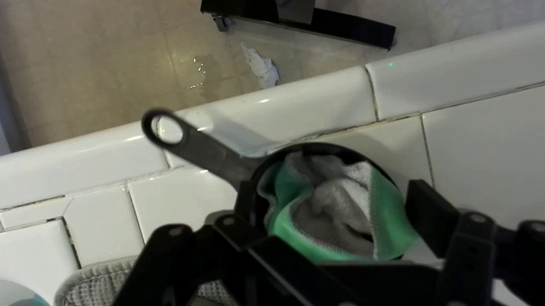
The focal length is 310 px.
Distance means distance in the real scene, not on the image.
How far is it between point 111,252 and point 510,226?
302 millimetres

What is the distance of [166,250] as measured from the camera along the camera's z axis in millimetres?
100

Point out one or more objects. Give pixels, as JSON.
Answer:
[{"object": "towel", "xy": [341, 212]}]

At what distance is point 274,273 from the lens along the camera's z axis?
0.084 metres

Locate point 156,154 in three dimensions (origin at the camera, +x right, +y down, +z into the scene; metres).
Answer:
(-0.089, 0.000, 0.235)

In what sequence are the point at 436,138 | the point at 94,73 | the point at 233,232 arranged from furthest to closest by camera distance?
the point at 94,73
the point at 436,138
the point at 233,232

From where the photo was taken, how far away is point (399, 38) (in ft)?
3.688

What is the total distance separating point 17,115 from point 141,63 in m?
0.556

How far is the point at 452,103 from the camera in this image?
216mm

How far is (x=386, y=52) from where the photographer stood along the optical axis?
1.105 m

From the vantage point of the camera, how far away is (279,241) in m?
0.098

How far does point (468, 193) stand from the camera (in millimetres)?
224

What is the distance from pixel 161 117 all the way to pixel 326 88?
0.123 m

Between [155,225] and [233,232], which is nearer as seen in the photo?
[233,232]

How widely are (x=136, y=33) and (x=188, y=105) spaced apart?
1.085ft

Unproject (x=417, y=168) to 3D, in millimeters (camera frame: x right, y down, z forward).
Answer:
(102, 10, 224)

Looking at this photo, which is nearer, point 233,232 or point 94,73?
point 233,232

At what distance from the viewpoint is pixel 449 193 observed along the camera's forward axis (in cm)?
22.5
